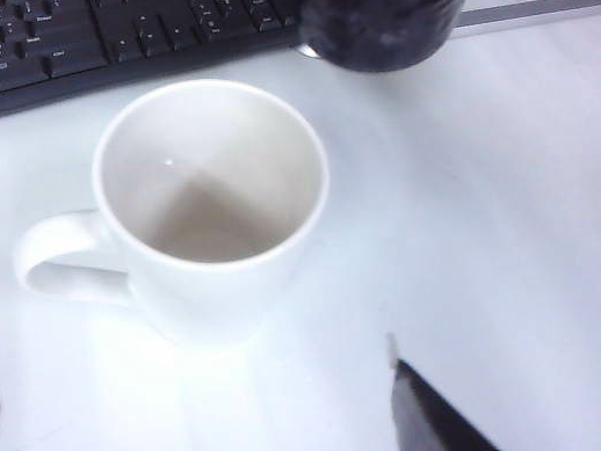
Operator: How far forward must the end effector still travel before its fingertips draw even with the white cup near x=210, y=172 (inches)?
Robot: 6.2 in
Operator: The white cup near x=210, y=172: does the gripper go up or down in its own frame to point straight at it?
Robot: down
